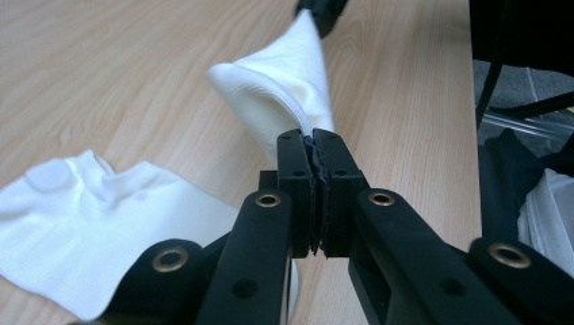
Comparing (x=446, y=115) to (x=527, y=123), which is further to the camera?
(x=527, y=123)

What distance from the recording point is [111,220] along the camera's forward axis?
0.529 feet

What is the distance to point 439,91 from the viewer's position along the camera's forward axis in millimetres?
248

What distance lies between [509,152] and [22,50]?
19.85 inches

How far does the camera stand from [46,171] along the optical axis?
16.9cm

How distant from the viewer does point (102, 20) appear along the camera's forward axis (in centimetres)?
30.1

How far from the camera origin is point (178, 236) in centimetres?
16.1

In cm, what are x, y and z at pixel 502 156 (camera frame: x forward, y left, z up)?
(32.1, -24.0, 0.6)

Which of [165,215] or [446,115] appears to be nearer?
[165,215]

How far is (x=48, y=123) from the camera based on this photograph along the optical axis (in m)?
0.211

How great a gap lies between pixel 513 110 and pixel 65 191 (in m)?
1.465

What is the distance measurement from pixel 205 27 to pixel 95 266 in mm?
243

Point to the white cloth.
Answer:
[278,87]

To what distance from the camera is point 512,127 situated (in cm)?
114.6

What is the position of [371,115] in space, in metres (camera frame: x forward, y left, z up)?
(0.227, -0.066, 0.036)

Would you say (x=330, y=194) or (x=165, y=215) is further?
(x=165, y=215)

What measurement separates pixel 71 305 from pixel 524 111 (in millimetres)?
1469

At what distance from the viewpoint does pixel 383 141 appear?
0.691ft
